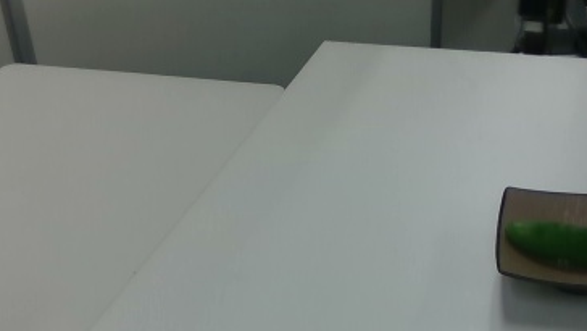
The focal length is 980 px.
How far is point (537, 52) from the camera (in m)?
0.96
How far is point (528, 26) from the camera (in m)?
0.95
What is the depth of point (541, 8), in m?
0.92
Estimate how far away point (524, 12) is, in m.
0.93
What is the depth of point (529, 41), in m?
0.96
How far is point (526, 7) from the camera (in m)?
0.93
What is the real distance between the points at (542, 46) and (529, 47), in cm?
1.3
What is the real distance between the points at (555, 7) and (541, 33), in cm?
10.0
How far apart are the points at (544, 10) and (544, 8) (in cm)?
0.1
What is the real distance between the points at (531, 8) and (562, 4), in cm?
11.9
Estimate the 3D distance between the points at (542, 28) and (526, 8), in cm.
3.5
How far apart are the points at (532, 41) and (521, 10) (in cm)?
4.1
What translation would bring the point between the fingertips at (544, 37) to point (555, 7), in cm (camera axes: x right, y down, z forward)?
1.8, -3.8, 2.1
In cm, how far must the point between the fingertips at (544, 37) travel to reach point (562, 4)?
4.9
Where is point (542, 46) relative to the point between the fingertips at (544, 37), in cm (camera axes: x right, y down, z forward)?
-1.4, 2.0, -4.5
